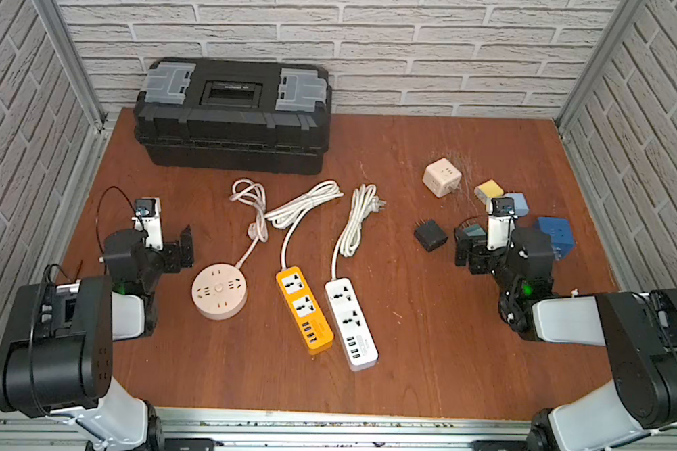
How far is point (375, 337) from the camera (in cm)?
88.5
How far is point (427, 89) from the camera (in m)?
1.208
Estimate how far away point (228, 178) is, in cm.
111.3
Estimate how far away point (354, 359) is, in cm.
83.7
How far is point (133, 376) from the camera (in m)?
0.846
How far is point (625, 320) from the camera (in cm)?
49.6
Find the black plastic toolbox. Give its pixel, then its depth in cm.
(227, 116), 100.0 cm
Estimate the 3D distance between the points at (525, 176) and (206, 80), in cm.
75.1
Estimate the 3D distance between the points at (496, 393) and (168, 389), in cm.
55.9
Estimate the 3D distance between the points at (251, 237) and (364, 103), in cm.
47.0
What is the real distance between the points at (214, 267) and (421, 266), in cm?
41.0
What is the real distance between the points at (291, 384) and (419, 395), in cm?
21.7
